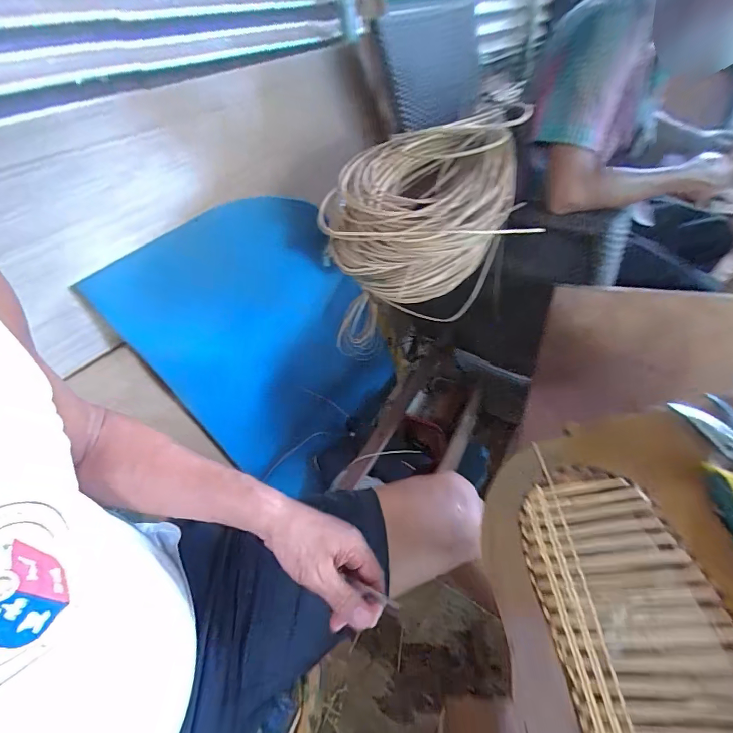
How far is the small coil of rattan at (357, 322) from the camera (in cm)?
86.9
